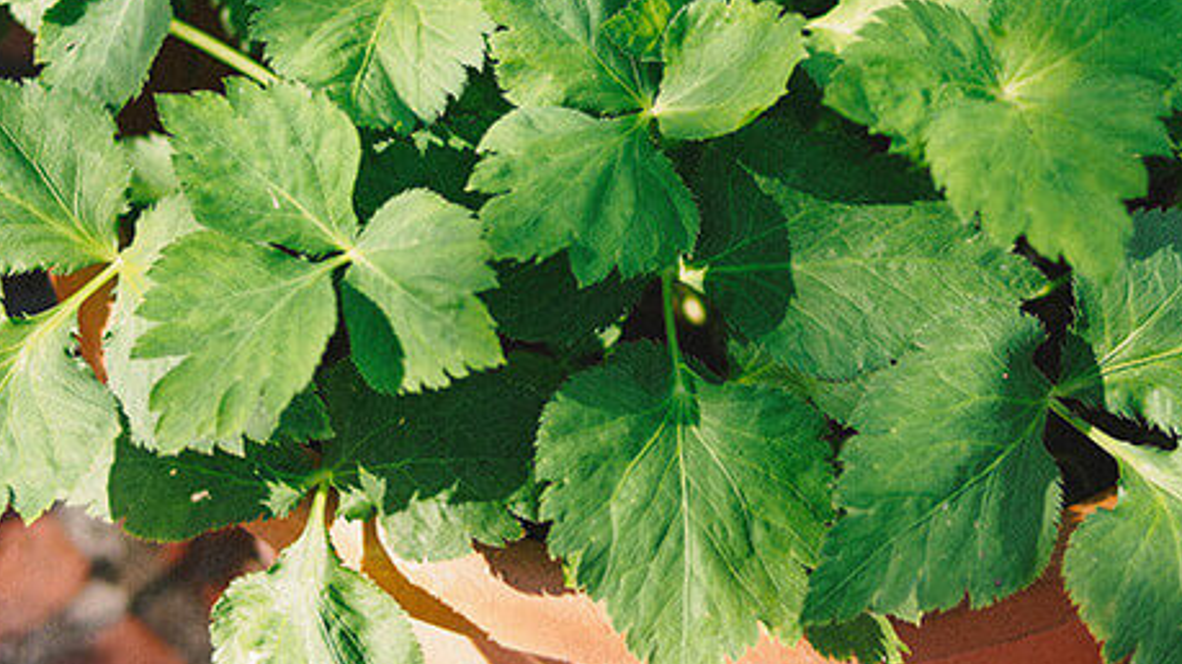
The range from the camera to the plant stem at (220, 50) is 666 millimetres.
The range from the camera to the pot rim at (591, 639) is 638 millimetres.
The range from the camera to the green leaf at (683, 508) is 611 millimetres.
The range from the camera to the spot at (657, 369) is 632 millimetres.
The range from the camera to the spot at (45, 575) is 990 millimetres.
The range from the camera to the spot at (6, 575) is 989 millimetres.
